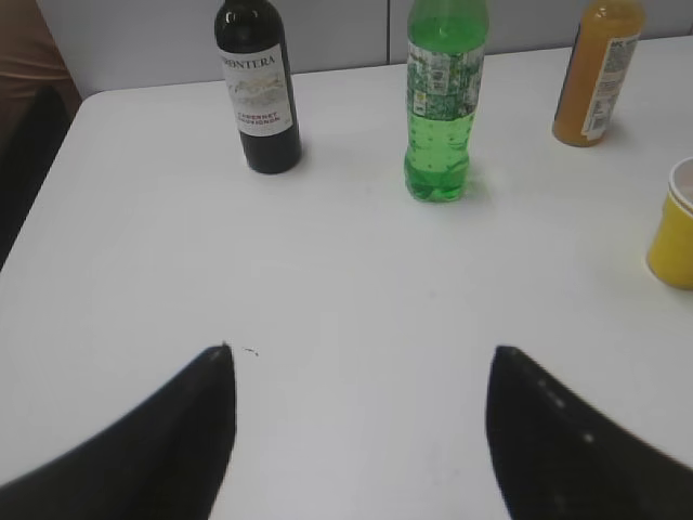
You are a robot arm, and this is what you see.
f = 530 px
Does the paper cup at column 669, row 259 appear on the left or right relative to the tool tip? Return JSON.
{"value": "right"}

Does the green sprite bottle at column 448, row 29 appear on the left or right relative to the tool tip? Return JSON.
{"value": "right"}

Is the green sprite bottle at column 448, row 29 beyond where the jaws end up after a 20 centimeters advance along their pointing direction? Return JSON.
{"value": true}

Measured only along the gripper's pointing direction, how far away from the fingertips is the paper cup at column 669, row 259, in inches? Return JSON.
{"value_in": 10.7}

